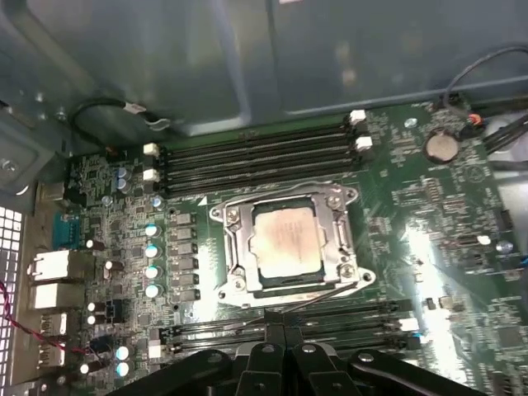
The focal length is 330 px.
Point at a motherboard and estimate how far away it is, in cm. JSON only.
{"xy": [208, 231], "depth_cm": 23.1}
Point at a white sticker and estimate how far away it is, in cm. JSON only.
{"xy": [130, 107], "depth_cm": 21.3}
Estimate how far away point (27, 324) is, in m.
0.20
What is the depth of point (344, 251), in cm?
21.2
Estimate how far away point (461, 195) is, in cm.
21.8
